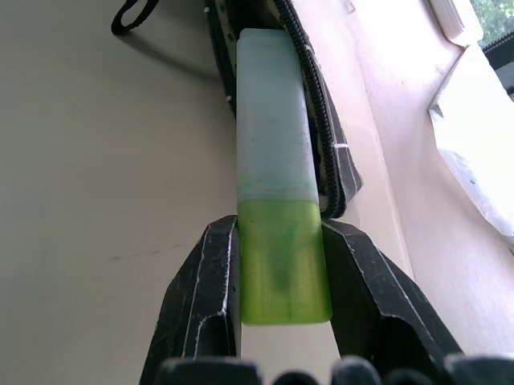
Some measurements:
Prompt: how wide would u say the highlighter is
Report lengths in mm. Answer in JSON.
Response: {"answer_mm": 24}

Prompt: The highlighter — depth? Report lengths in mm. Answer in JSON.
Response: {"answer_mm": 98}

